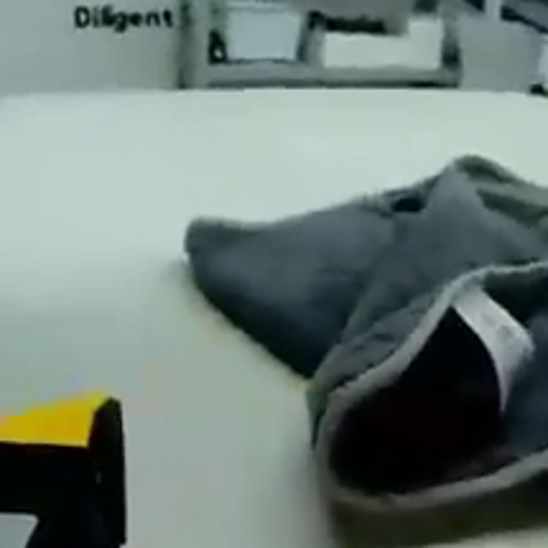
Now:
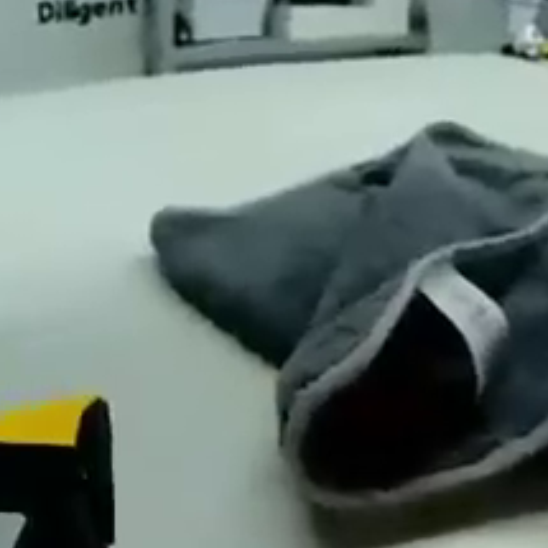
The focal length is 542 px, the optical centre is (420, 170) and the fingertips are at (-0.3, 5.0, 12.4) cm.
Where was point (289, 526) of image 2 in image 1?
[310, 526]
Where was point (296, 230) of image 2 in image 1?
[328, 249]
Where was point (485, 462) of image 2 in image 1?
[503, 475]
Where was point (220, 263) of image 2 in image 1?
[252, 275]
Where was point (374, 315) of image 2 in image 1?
[409, 326]
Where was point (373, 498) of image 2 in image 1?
[394, 503]
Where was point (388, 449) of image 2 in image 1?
[411, 457]
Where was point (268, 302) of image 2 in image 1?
[298, 315]
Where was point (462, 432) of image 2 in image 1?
[483, 445]
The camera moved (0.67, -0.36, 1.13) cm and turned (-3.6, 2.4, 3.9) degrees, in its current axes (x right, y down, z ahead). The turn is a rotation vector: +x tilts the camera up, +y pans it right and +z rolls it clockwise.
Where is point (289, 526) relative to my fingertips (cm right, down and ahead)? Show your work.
Same point in image 1: (310, 526)
Lens distortion: noticeable, but triangulation still works here
Without the rotation = (310, 526) rotated by (3.6, -2.4, -3.9) degrees = (314, 489)
Disparity in y = 489 - 526 = -37 px
Pixels from centre = 489 - 170 = 319 px
Depth = (focal length * move down - pixels from centre * move ahead) / disparity = (542 * (-0.36) - 319 * 1.13) / (-37) = (-195.12 - 360.47) / (-37) = -555.59 / (-37) = 15.0 cm
Right of the camera ~ -4.4 cm
Down from the camera ~ 12.0 cm
Offset = (right, down, depth) - fingertips = (-4.4, 12.0, 15.0) - (-0.3, 5.0, 12.4) = (-4.1, 7.0, 2.6) cm
Is that point where the fingertips would close? no
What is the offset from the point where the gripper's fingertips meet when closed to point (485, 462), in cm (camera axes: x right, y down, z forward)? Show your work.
Same point in image 1: (503, 475)
Lens distortion: too large to triangulate
Depth ~ 15.3 cm
Right of the camera ~ 2.1 cm
Down from the camera ~ 9.2 cm
Offset = (right, down, depth) - fingertips = (2.1, 9.2, 15.3) - (-0.3, 5.0, 12.4) = (2.4, 4.2, 2.9) cm
Is that point where the fingertips would close? no
